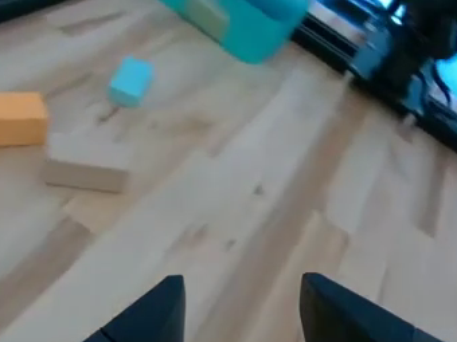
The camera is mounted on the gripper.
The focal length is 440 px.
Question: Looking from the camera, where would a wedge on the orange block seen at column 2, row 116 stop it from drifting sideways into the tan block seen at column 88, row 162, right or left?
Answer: Right

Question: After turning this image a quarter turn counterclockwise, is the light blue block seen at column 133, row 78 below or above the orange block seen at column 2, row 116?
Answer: Above

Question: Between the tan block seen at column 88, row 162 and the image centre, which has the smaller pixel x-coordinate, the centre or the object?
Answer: The object

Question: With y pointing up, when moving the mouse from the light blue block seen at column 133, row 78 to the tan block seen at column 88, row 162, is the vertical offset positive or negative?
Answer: Negative

